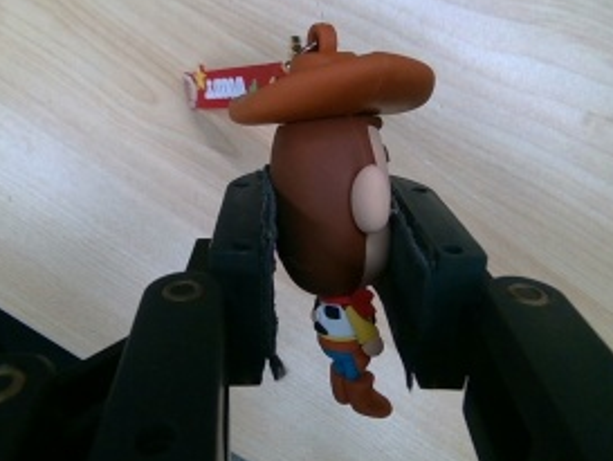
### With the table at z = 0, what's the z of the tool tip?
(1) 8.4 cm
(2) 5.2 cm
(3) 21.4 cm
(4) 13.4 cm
4

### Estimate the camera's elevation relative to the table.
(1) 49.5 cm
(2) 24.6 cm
2

